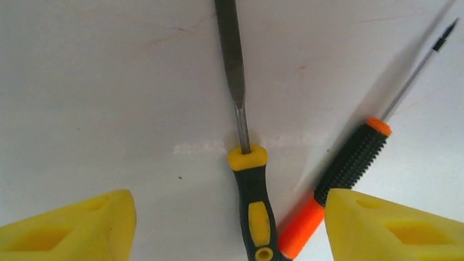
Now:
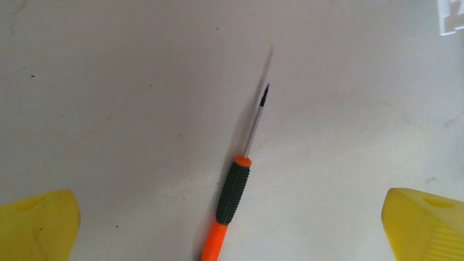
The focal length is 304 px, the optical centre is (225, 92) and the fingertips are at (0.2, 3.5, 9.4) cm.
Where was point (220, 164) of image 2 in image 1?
[341, 124]
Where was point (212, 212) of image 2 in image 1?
[311, 186]
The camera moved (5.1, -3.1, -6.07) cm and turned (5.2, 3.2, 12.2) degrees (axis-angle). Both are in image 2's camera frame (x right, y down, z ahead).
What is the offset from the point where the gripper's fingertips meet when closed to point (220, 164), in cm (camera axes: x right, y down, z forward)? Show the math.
Same point in image 1: (341, 124)
Lens distortion: small
Corrected for the turn = (341, 124) rotated by (-5.2, -3.2, -12.2) degrees = (330, 128)
Parallax in x = 330 - 220 = 110 px
Pixels from centre = 330 - 225 = 105 px
Depth = (focal length * move right - pixels from centre * move ahead) / parallax = (304 * 5.1 - 105 * (-6.07)) / 110 = (1550.4 - (-637.35)) / 110 = 2187.75 / 110 = 19.9 cm
Right of the camera = (x - centre x) * depth / focal length = (220 - 225) * 19.9 / 304 = -0.3 cm
Down from the camera = (y - centre y) * depth / focal length = (164 - 92) * 19.9 / 304 = 4.7 cm
Offset = (right, down, depth) - fingertips = (-0.3, 4.7, 19.9) - (0.2, 3.5, 9.4) = (-0.5, 1.2, 10.5) cm
Between the fingers? no
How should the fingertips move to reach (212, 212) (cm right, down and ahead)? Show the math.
Same point in image 1: (311, 186)
Lens distortion: small
Corrected for the turn = (311, 186) rotated by (-5.2, -3.2, -12.2) degrees = (316, 196)
Parallax in x = 316 - 212 = 104 px
Pixels from centre = 316 - 225 = 91 px
Depth = (focal length * move right - pixels from centre * move ahead) / parallax = (304 * 5.1 - 91 * (-6.07)) / 104 = (1550.4 - (-552.37)) / 104 = 2102.77 / 104 = 20.2 cm
Right of the camera = (x - centre x) * depth / focal length = (212 - 225) * 20.2 / 304 = -0.9 cm
Down from the camera = (y - centre y) * depth / focal length = (212 - 92) * 20.2 / 304 = 8.0 cm
Offset = (right, down, depth) - fingertips = (-0.9, 8.0, 20.2) - (0.2, 3.5, 9.4) = (-1.1, 4.5, 10.8) cm
Between the fingers? no
